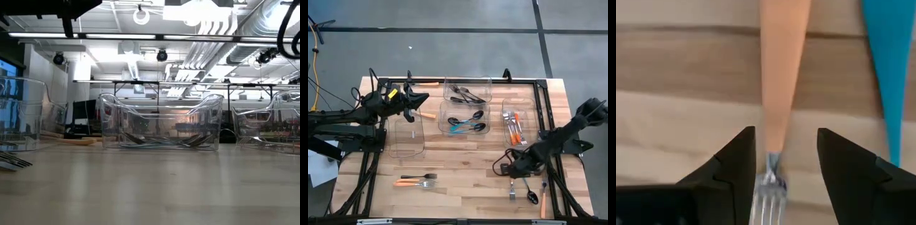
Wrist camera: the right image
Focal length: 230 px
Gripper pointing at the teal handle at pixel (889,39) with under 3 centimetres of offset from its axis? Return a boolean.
False

